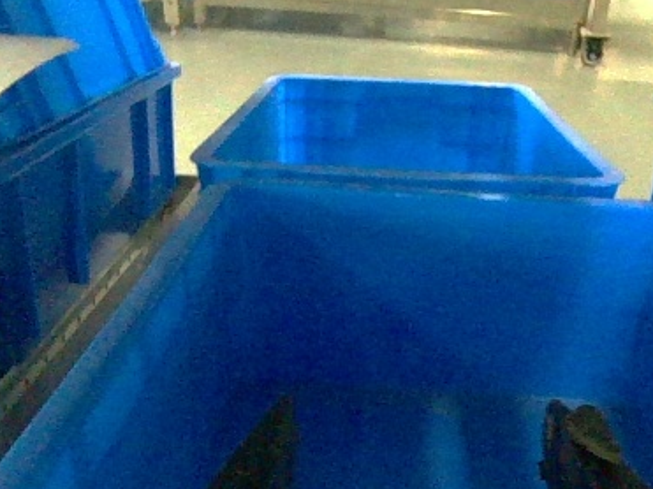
z offset the point at (x=426, y=95) from the point at (x=393, y=482): 0.446m
distance from the point at (x=215, y=310) to the point at (x=426, y=95): 0.539m
distance camera to the point at (x=76, y=190): 0.622m
d(the point at (x=444, y=152), the point at (x=358, y=482)): 0.548m
distance camera to the point at (x=358, y=482): 0.439m
the point at (x=444, y=152) range from camera: 0.900m
